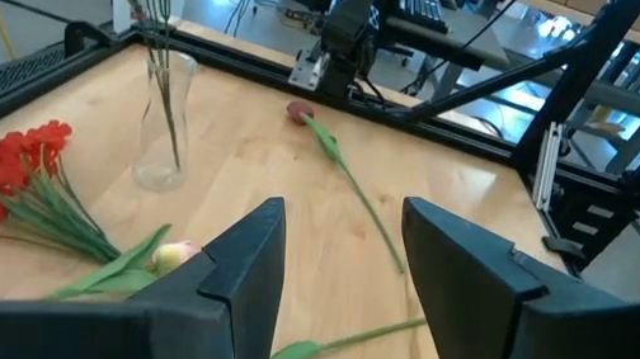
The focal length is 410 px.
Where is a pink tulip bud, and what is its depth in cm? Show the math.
Pixel: (170, 255)
Edges: (154, 266), (190, 242)
Size in pixels = sqrt((190 - 154)^2 + (266 - 242)^2) = 43 px
Actual size: about 3.7 cm
Distance = focal length * actual size / size in pixels = 410 * 3.7 / 43 = 35.3 cm
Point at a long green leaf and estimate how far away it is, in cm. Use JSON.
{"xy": [131, 260], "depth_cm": 33.4}
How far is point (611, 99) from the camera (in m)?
2.359
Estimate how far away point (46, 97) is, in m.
0.528
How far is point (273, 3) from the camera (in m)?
3.710
